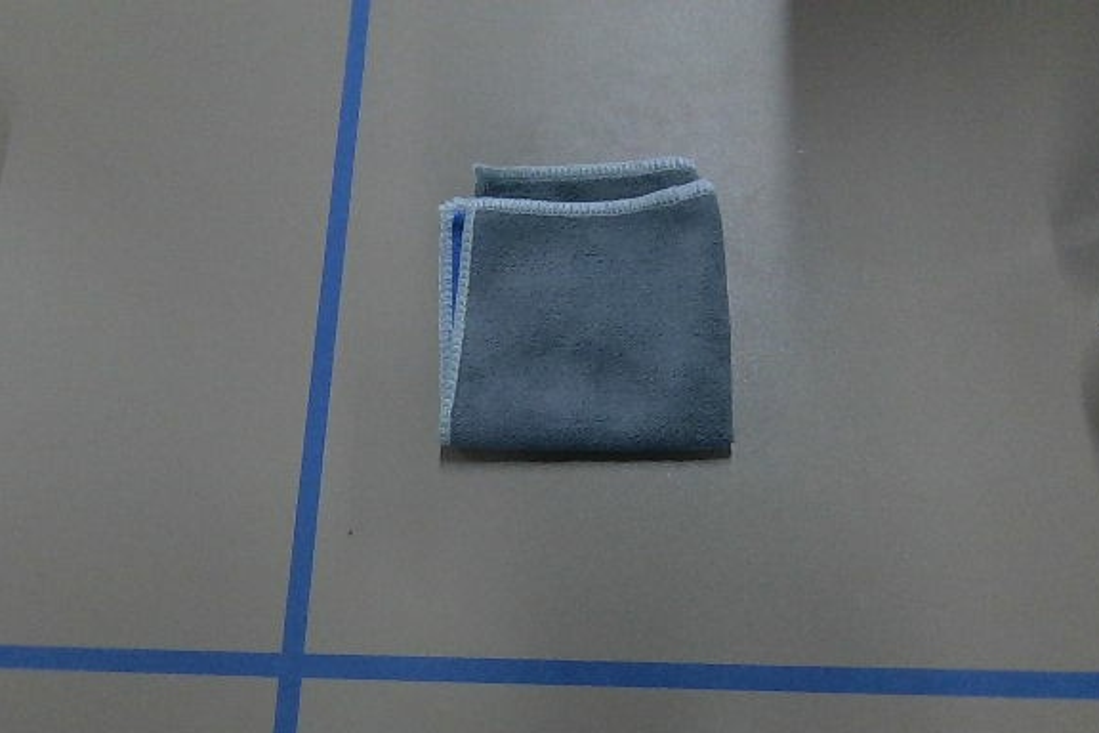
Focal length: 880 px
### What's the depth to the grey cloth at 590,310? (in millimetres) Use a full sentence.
The depth at the grey cloth at 590,310 is 387 millimeters.

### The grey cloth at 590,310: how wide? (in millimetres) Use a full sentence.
The grey cloth at 590,310 has a width of 128 millimeters.

